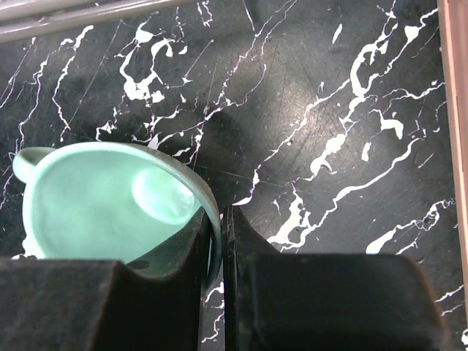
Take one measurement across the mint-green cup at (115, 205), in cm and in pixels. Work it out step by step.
Real size ≈ 9.0 cm
Endpoints: (25, 191), (220, 223)
Size in the image = √((220 − 25)² + (223 − 191)²) = 198 px
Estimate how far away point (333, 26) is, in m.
0.155
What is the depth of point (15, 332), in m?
0.028
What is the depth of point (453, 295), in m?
0.194
